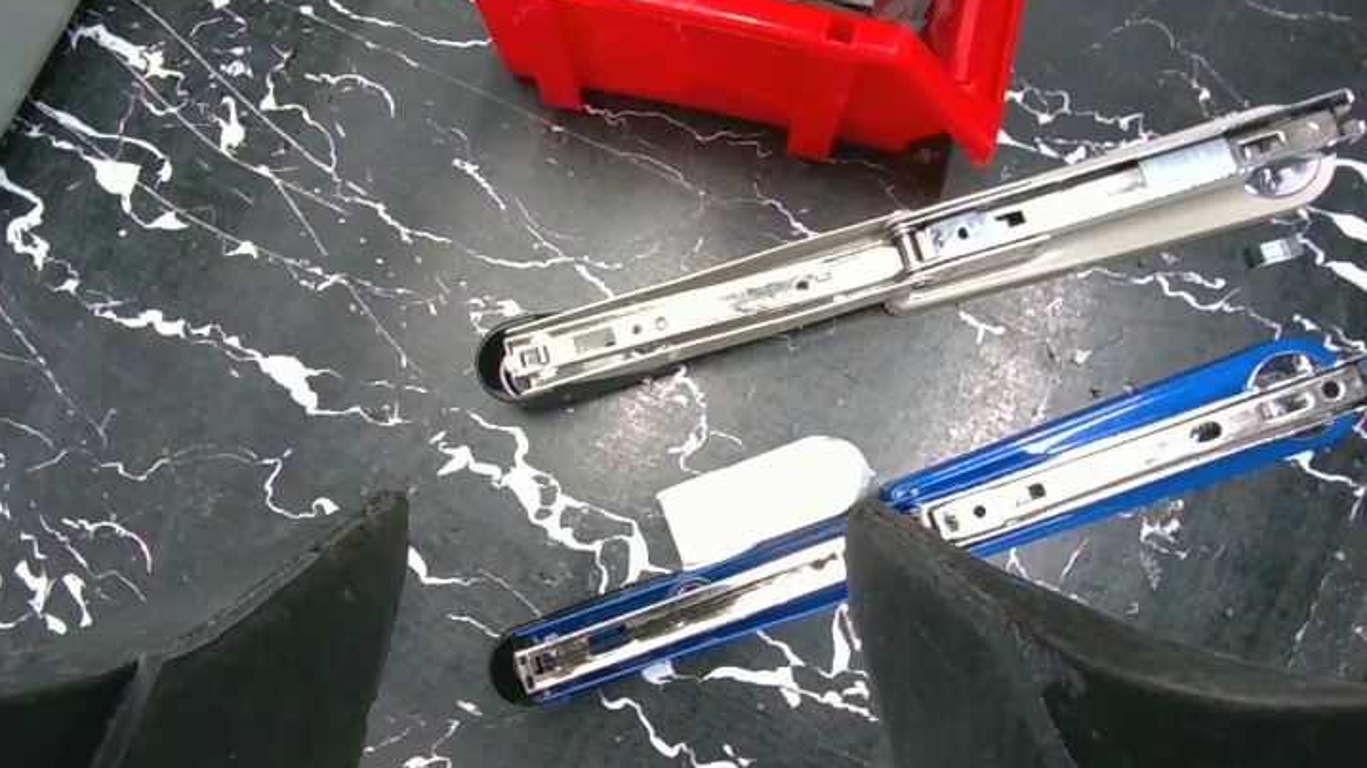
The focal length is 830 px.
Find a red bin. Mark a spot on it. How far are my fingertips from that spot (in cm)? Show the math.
Where the fingertips would meet: pixel (621, 513), depth ≈ 14.9 cm
Red bin: pixel (630, 31), depth ≈ 24.6 cm
Forward = object depth - fingertip depth = 24.6 - 14.9 = 9.7 cm
Right of the fingertips ≈ 0.1 cm
Down from the fingertips ≈ -13.3 cm
Distance = √(forward² + right² + down²) = √(9.7² + 0.1² + (-13.3)²) = 16.5 cm
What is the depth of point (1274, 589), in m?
0.26
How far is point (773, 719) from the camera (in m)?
0.27
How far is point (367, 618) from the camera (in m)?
0.13
